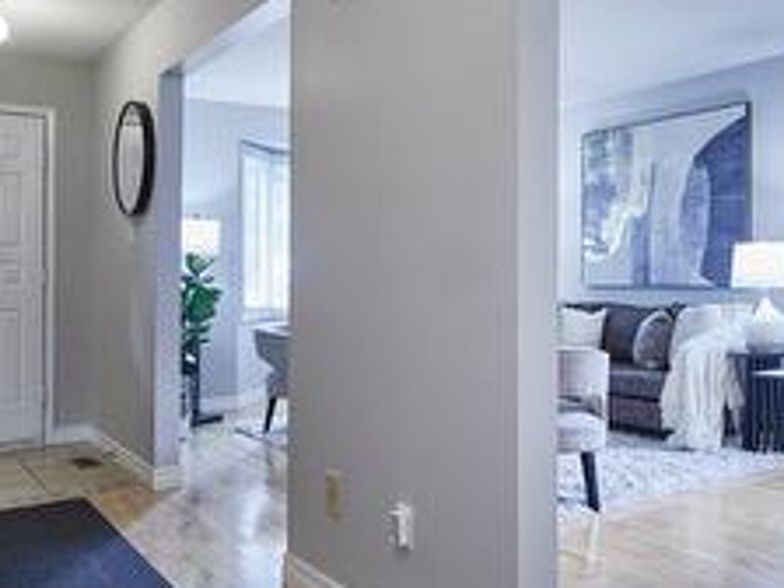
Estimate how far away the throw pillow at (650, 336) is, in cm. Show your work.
Edges: (659, 310), (648, 368)
True span: about 39.1 cm
Span in pixels = sqrt((659 - 648)^2 + (368 - 310)^2) = 59 px
Focal length: about 840 px
Depth = focal length * true span / span in pixels = 840 * 39.1 / 59 = 556.7 cm
